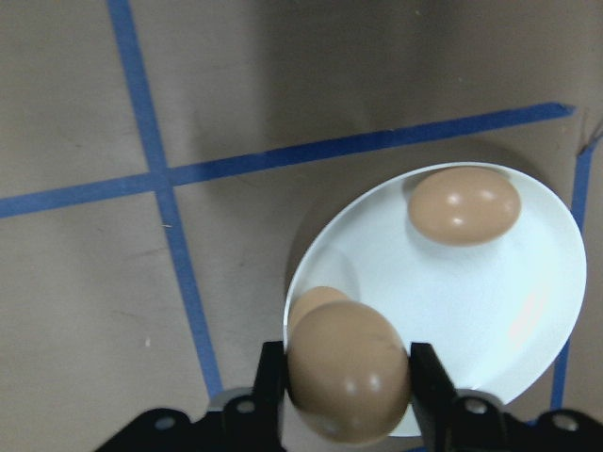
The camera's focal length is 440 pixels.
The real width of the brown egg near (464,204) is roughly 4 cm.
The actual length of the brown egg near (464,204) is close to 6 cm.
The depth at the brown egg near (464,204) is 22 cm.
